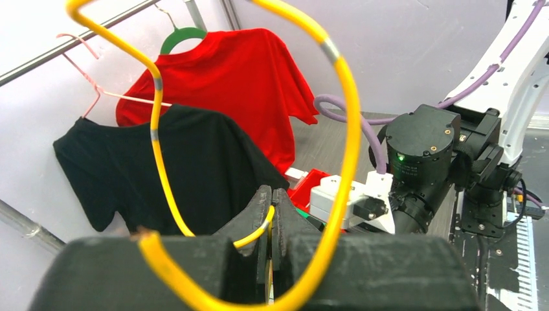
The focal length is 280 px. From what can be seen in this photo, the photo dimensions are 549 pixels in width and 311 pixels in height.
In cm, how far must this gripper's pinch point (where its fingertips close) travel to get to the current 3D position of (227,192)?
44.4

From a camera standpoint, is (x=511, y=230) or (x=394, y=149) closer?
(x=394, y=149)

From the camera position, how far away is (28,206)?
558 mm

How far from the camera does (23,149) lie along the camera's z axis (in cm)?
53.7

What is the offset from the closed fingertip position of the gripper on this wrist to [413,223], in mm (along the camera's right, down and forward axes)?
(137, 46, 119)

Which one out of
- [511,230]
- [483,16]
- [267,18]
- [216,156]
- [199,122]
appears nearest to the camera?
[199,122]

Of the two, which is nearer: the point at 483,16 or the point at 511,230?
the point at 511,230

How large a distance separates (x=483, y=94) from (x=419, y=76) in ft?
1.814

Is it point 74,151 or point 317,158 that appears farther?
point 317,158

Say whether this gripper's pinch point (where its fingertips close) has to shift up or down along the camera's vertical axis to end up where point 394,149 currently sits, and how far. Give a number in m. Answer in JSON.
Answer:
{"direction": "up", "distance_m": 0.025}

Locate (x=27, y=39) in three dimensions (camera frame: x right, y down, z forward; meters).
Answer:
(-0.466, -0.223, 0.523)

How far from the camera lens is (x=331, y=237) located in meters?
0.035

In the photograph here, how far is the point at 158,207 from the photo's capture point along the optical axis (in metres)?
0.642

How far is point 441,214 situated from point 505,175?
155 mm

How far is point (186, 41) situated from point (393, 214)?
544 millimetres

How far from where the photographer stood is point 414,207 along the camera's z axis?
0.272 meters

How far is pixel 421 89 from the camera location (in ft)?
2.711

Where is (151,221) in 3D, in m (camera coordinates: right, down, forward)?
(-0.296, 0.155, 0.669)

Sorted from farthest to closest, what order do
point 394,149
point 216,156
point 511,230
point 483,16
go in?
point 483,16, point 511,230, point 216,156, point 394,149

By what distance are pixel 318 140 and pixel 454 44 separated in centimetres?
44.2

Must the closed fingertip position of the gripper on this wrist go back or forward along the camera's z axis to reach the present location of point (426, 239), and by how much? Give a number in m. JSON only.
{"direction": "back", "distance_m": 0.115}

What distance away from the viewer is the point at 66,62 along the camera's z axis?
562mm

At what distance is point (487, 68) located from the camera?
320 millimetres

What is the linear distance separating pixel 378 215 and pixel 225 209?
43.3cm

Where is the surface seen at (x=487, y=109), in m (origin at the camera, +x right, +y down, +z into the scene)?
(0.232, -0.052, 0.301)

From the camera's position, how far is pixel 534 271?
0.504 metres

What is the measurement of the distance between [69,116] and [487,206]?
0.916 meters
